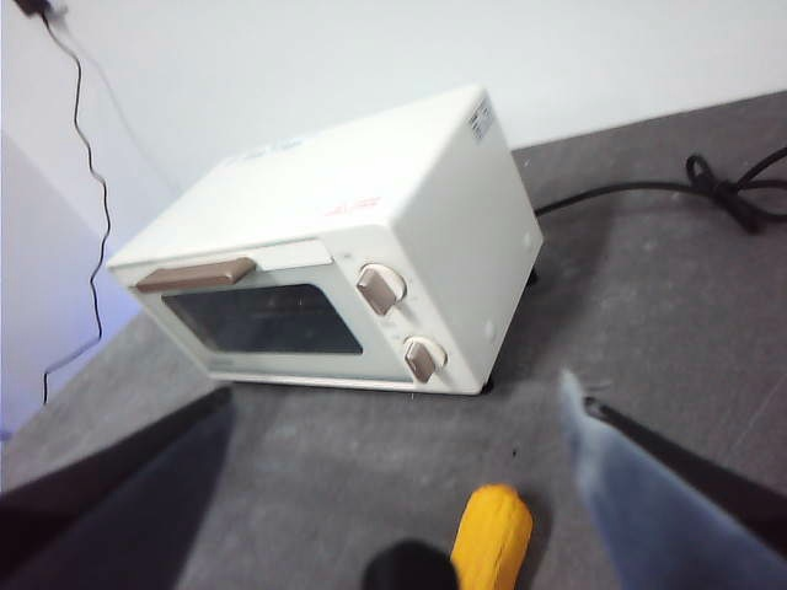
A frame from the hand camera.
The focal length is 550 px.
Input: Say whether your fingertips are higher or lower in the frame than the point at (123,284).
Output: Lower
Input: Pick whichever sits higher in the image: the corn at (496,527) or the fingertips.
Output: The fingertips
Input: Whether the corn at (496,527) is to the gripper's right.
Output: Yes
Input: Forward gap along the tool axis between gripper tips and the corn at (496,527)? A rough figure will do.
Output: 16 cm
